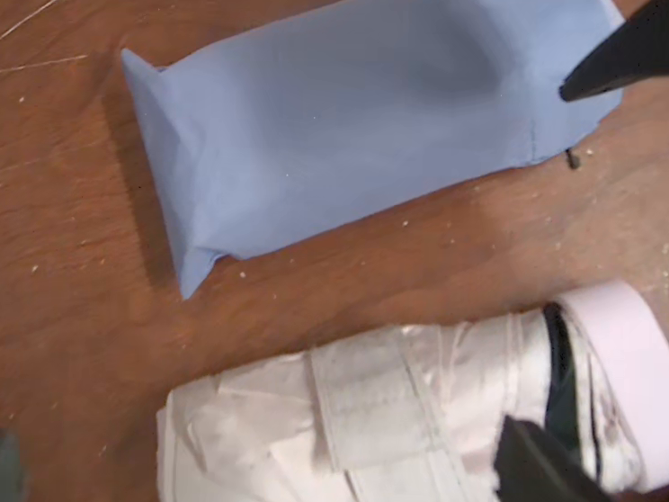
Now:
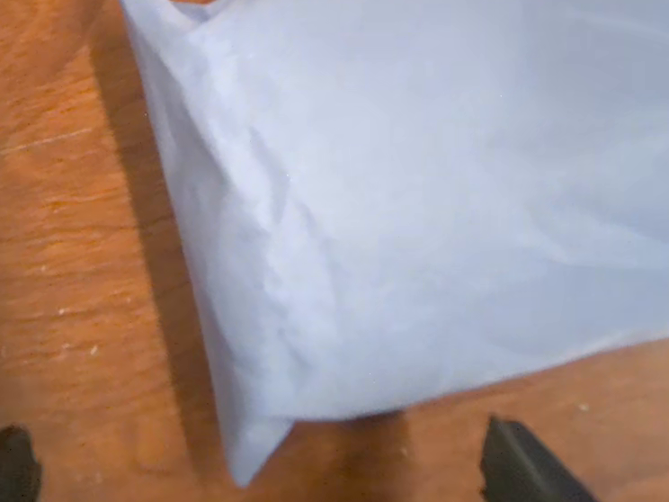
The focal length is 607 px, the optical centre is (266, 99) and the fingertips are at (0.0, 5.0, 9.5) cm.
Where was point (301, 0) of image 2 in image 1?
[216, 65]
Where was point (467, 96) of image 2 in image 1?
[290, 101]
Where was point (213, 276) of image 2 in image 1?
[173, 192]
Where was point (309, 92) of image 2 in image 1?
[221, 109]
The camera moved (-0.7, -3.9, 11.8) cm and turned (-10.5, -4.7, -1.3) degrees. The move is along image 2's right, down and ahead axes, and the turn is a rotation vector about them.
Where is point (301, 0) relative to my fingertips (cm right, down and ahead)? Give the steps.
Same point in image 1: (216, 65)
Lens distortion: small
Corrected for the turn = (216, 65) rotated by (10.5, 4.7, 1.3) degrees = (267, -49)
Parallax in y = -49 - 0 = -49 px
Pixels from centre = -49 - 99 = -148 px
Depth = (focal length * move down - pixels from centre * move ahead) / parallax = (607 * (-3.9) - (-148) * 11.8) / (-49) = (-2367.3 - (-1746.4)) / (-49) = -620.9 / (-49) = 12.7 cm
Right of the camera ≈ 0.7 cm
Down from the camera ≈ -1.9 cm
Offset = (right, down, depth) - fingertips = (0.7, -1.9, 12.7) - (0.0, 5.0, 9.5) = (0.7, -6.9, 3.2) cm
Is that point where the fingertips would close? no
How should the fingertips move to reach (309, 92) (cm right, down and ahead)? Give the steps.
Same point in image 1: (221, 109)
Lens distortion: small
Corrected for the turn = (221, 109) rotated by (10.5, 4.7, 1.3) degrees = (272, -4)
Parallax in y = -4 - 92 = -96 px
Pixels from centre = -4 - 99 = -103 px
Depth = (focal length * move down - pixels from centre * move ahead) / parallax = (607 * (-3.9) - (-103) * 11.8) / (-96) = (-2367.3 - (-1215.4)) / (-96) = -1151.9 / (-96) = 12.0 cm
Right of the camera = (x - centre x) * depth / focal length = (309 - 266) * 12.0 / 607 = 0.9 cm
Down from the camera = (y - centre y) * depth / focal length = (92 - 99) * 12.0 / 607 = -0.1 cm
Offset = (right, down, depth) - fingertips = (0.9, -0.1, 12.0) - (0.0, 5.0, 9.5) = (0.9, -5.1, 2.5) cm
Is that point where the fingertips would close? no
